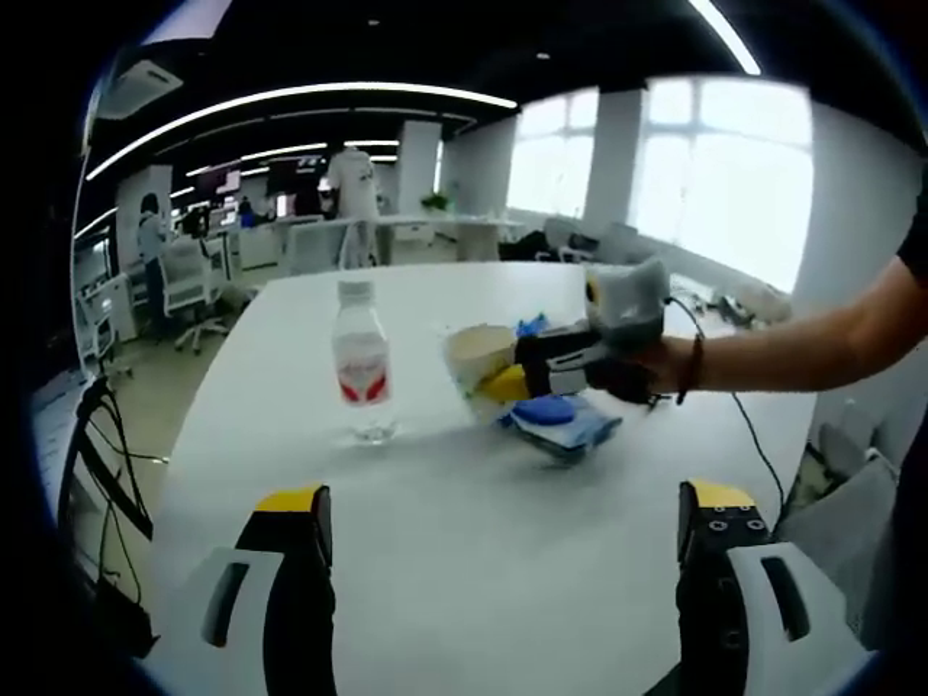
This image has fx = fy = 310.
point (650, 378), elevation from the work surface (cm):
10.8
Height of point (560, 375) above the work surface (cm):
11.2
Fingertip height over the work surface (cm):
14.3
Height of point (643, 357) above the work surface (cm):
13.1
